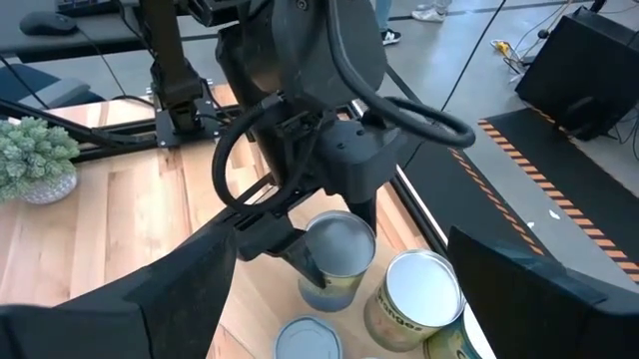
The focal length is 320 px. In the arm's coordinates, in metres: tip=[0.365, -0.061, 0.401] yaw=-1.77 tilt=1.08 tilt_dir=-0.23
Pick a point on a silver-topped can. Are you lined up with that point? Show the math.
Silver-topped can: pixel (340, 235)
Where the gripper would land if it went straight down: below the image
Offset right in the image ≈ 0.021 m
Offset up in the image ≈ 0.103 m
Image right, in the arm's axes = (cos(yaw), sin(yaw)) = (cos(-1.77), sin(-1.77)) = (-0.198, -0.980)
Image up, in the arm's axes = (-sin(yaw), cos(yaw)) = (0.980, -0.198)
Move = offset right × image right + offset up × image up = 0.021 × (-0.198, -0.980) + 0.103 × (0.980, -0.198) = (0.097, -0.041) m
New position = tip + move = (0.365, -0.061) + (0.097, -0.041) = (0.462, -0.102) m
Distance to move = √(0.097² + (-0.041)²) = 0.105 m
Lined up (within 0.02 m)? 0.105 ≥ 0.02, so no
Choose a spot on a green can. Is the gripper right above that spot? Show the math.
Green can: pixel (457, 343)
Where the gripper would land if it went straight down: below the image
Offset right in the image ≈ 0.117 m
Offset up in the image ≈ 0.017 m
Image right, in the arm's axes = (cos(yaw), sin(yaw)) = (cos(-1.77), sin(-1.77)) = (-0.198, -0.980)
Image up, in the arm's axes = (-sin(yaw), cos(yaw)) = (0.980, -0.198)
Move = offset right × image right + offset up × image up = 0.117 × (-0.198, -0.980) + 0.017 × (0.980, -0.198) = (-0.007, -0.118) m
New position = tip + move = (0.365, -0.061) + (-0.007, -0.118) = (0.358, -0.179) m
Distance to move = √((-0.007)² + (-0.118)²) = 0.118 m
Lined up (within 0.02 m)? 0.118 ≥ 0.02, so no
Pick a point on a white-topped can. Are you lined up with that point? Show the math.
White-topped can: pixel (415, 303)
Where the gripper would land if it went straight down: below the image
Offset right in the image ≈ 0.081 m
Offset up in the image ≈ 0.043 m
Image right, in the arm's axes = (cos(yaw), sin(yaw)) = (cos(-1.77), sin(-1.77)) = (-0.198, -0.980)
Image up, in the arm's axes = (-sin(yaw), cos(yaw)) = (0.980, -0.198)
Move = offset right × image right + offset up × image up = 0.081 × (-0.198, -0.980) + 0.043 × (0.980, -0.198) = (0.026, -0.088) m
New position = tip + move = (0.365, -0.061) + (0.026, -0.088) = (0.391, -0.149) m
Distance to move = √(0.026² + (-0.088)²) = 0.092 m
Lined up (within 0.02 m)? 0.092 ≥ 0.02, so no
